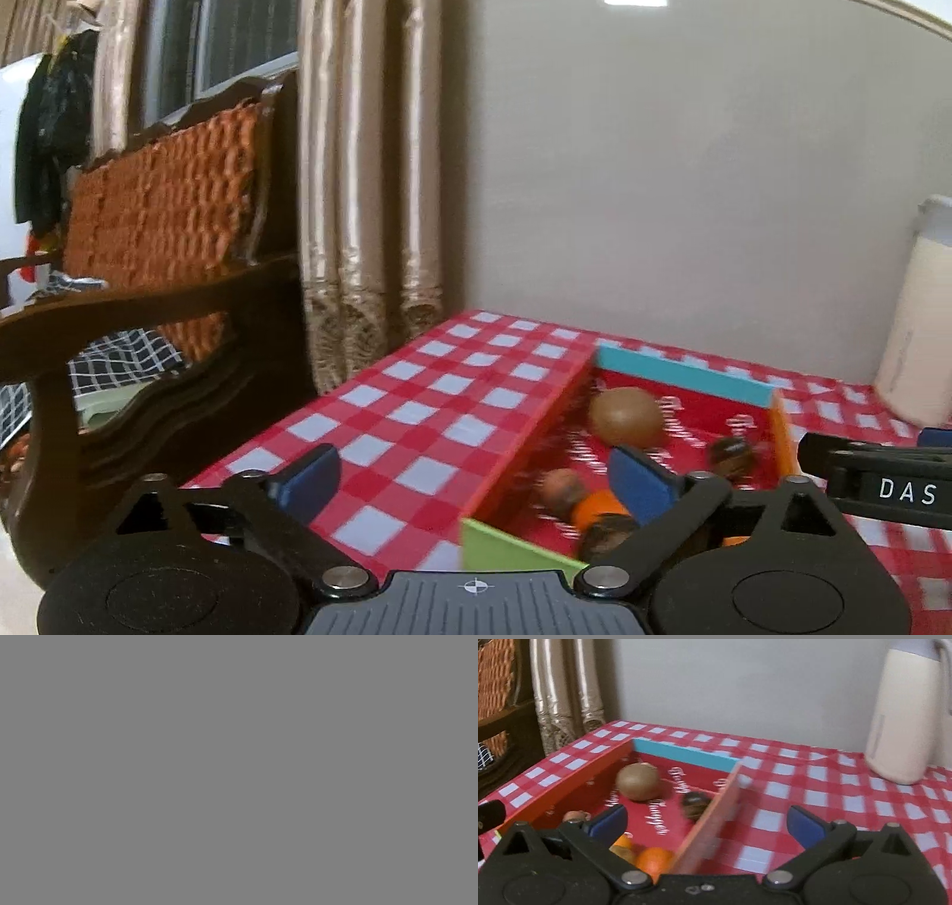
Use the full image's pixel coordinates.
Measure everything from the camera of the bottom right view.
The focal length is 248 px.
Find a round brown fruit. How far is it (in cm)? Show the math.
Position in the image: (637, 782)
Edges: (632, 763), (645, 803)
Size in pixels = √((645 - 632)² + (803 - 763)²) = 42 px
True size ≈ 5.2 cm
Depth = focal length × true size / size in pixels = 248 × 5.2 / 42 = 30.7 cm
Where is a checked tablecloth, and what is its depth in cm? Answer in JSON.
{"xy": [813, 789], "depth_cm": 32.6}
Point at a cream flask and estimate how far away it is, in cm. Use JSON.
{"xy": [906, 710], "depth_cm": 27.6}
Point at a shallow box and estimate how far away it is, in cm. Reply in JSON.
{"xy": [566, 789], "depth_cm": 24.7}
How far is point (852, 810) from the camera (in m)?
0.28
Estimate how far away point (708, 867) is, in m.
0.22
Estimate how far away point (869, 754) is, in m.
0.36
